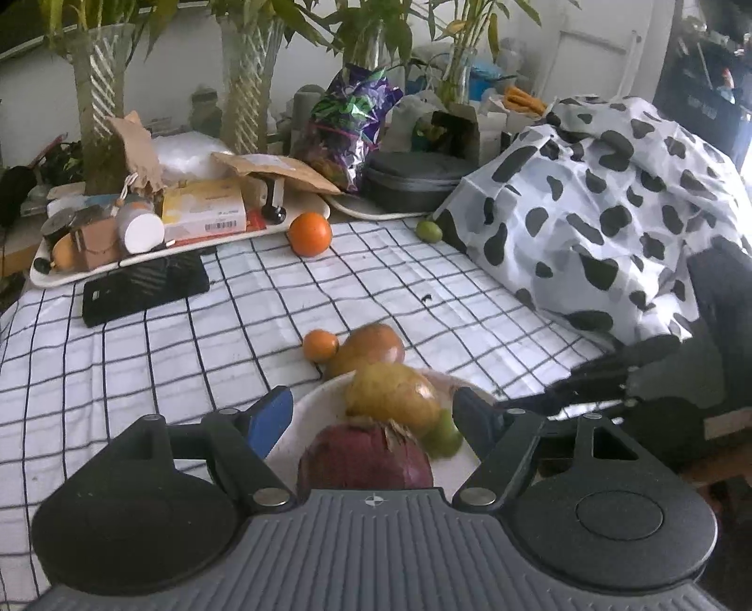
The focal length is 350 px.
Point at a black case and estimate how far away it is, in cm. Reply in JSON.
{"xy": [398, 181], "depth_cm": 46.9}
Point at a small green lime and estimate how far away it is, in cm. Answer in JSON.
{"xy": [429, 232], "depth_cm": 47.4}
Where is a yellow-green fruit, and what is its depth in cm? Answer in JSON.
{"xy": [382, 391], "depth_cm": 21.2}
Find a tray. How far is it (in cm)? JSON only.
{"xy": [299, 202], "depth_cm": 48.8}
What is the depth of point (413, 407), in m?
0.210
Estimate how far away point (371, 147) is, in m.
0.502
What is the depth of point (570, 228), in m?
0.438
